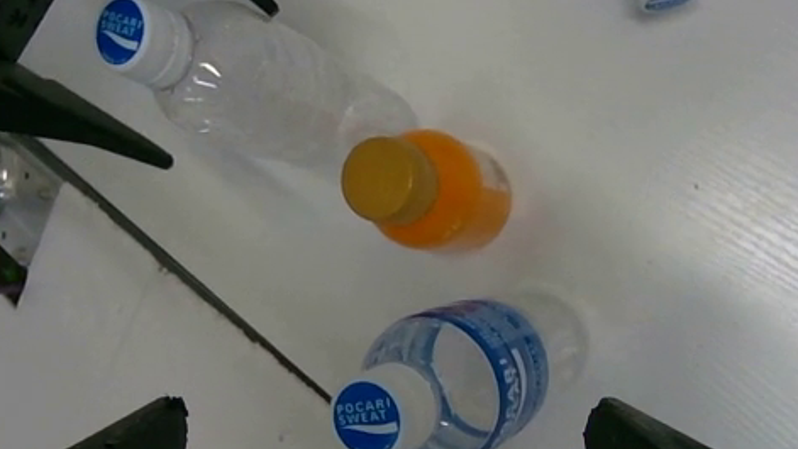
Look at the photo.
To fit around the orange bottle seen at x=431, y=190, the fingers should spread 6.0 cm.
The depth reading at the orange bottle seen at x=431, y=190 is 31.2 cm.
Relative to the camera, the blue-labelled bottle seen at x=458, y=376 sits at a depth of 23.9 cm.
